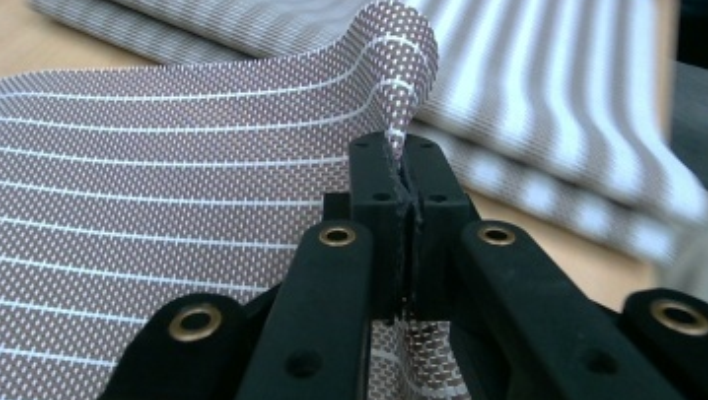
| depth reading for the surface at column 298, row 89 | 0.17 meters |
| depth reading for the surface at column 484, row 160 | 0.17 meters |
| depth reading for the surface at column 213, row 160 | 0.17 meters |
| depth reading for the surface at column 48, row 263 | 0.14 meters |
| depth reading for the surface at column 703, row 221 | 0.16 meters |
